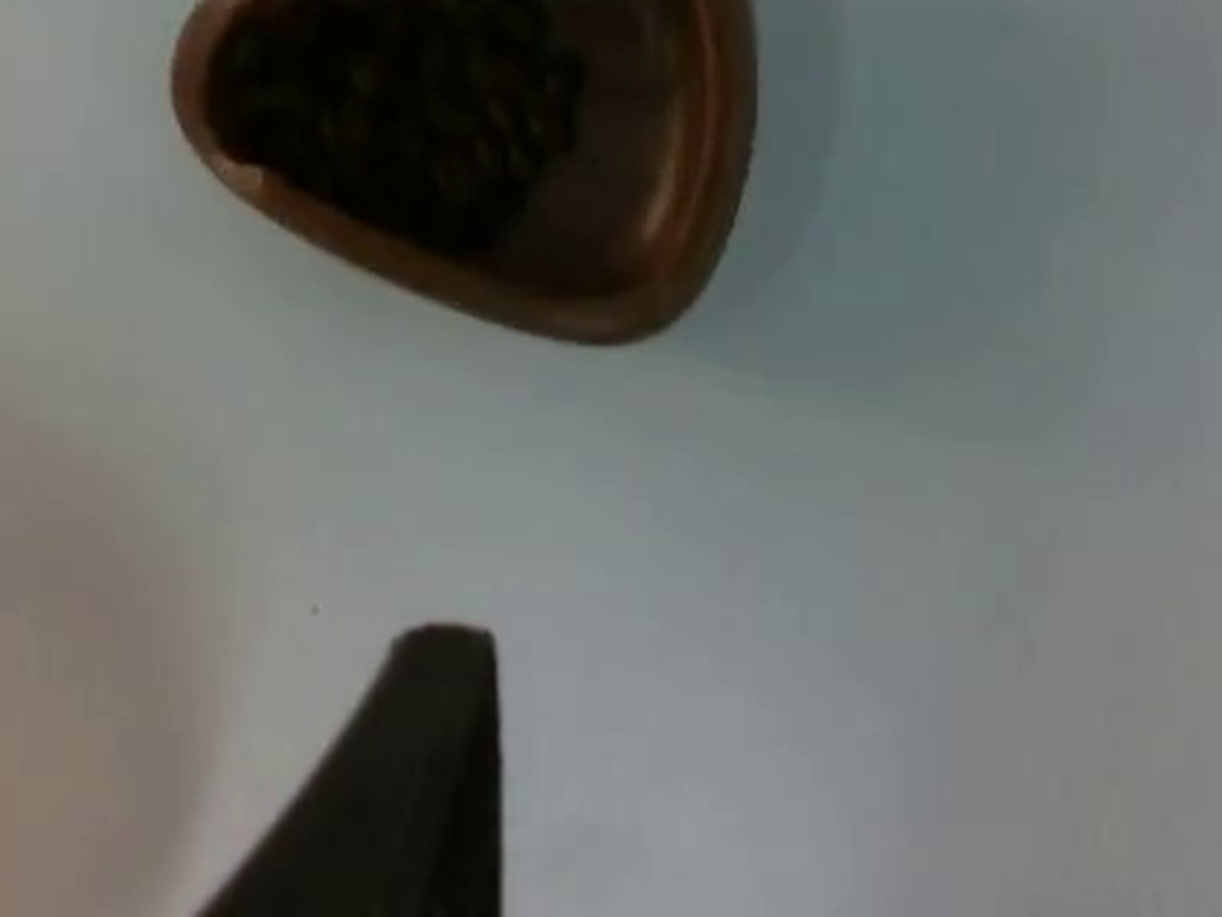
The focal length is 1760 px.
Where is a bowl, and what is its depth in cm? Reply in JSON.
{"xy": [613, 248], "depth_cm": 29.0}
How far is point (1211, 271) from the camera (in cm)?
30.5
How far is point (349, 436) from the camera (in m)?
0.309
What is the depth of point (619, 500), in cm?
30.8
